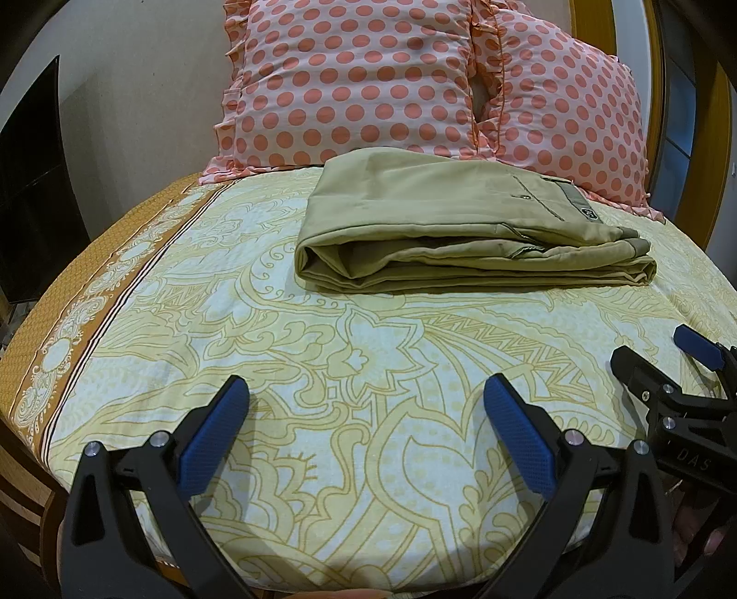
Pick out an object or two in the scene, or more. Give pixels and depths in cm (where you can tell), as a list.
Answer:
- dark screen [32,184]
- yellow patterned sheet [322,368]: 12.5 cm

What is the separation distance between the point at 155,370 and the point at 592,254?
29.0cm

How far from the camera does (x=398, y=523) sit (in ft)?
0.244

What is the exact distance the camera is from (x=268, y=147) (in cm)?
38.4

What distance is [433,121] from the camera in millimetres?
365

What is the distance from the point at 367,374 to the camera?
0.122m

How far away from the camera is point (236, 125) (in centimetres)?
37.3

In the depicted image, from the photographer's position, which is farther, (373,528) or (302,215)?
(302,215)

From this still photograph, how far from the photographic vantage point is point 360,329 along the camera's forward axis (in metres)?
0.143

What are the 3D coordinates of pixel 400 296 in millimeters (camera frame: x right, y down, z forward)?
(19, -4, 162)

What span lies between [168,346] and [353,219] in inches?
5.15

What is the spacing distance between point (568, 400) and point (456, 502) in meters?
0.073

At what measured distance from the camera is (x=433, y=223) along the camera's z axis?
0.151 metres

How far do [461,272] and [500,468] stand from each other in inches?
4.41

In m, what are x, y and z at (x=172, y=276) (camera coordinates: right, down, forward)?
(-0.152, -0.021, 0.182)

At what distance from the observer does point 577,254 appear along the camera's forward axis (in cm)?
15.6

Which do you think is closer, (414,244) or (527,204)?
(414,244)

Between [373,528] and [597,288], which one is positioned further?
[597,288]
